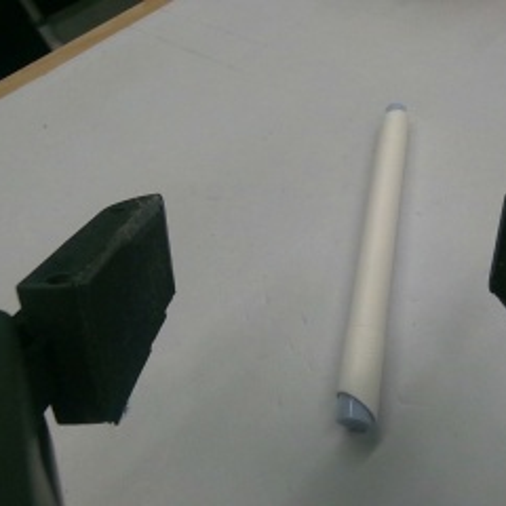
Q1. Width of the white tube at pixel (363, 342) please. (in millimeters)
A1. 12 mm

